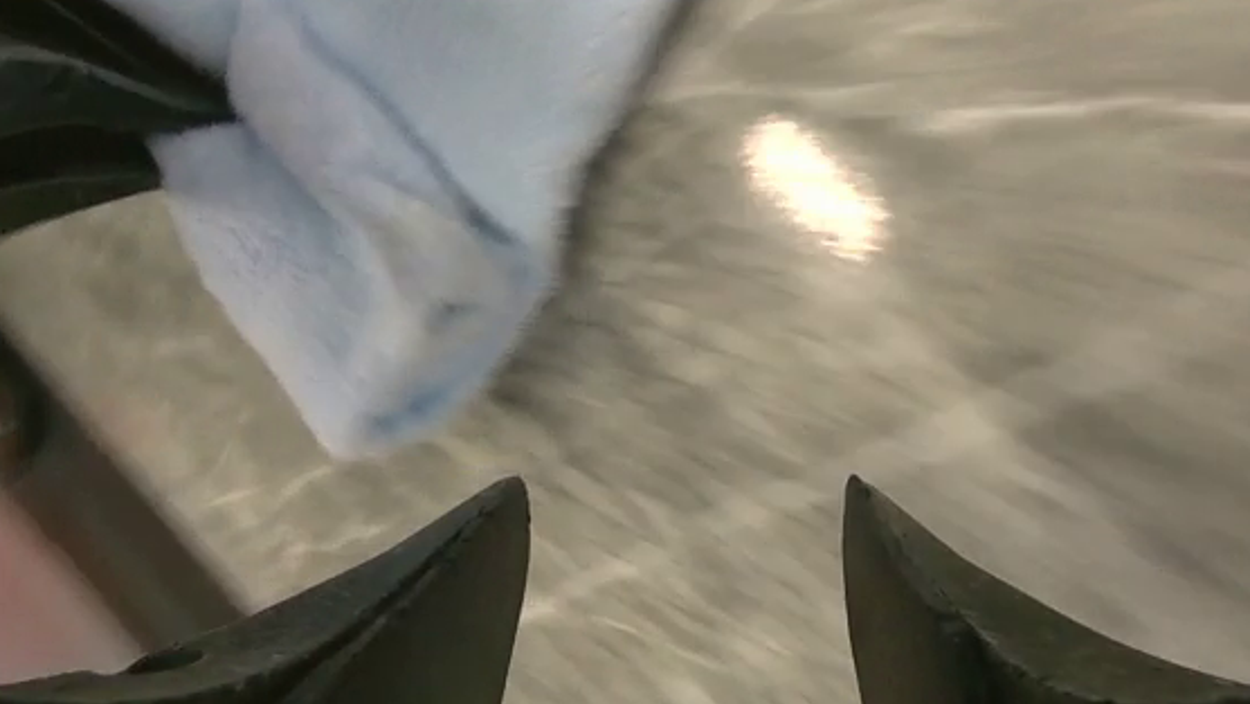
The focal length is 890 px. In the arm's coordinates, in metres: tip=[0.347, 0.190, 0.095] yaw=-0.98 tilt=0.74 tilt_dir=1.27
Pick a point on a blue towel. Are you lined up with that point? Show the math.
Blue towel: pixel (428, 28)
Spot straight below the gripper: (858, 380)
Offset right in the image: about -0.129 m
Offset up in the image: about 0.084 m
Image right, in the arm's axes = (cos(yaw), sin(yaw)) = (cos(-0.98), sin(-0.98)) = (0.557, -0.830)
Image up, in the arm's axes = (-sin(yaw), cos(yaw)) = (0.830, 0.557)
Move = offset right * image right + offset up * image up = -0.129 * (0.557, -0.830) + 0.084 * (0.830, 0.557) = (-0.002, 0.154) m
Goal = tip + move = (0.347, 0.190) + (-0.002, 0.154) = (0.345, 0.344) m
Length of the move = sqrt((-0.002)^2 + 0.154^2) = 0.154 m
Lined up (within 0.02 m)? 0.154 >= 0.02, so no
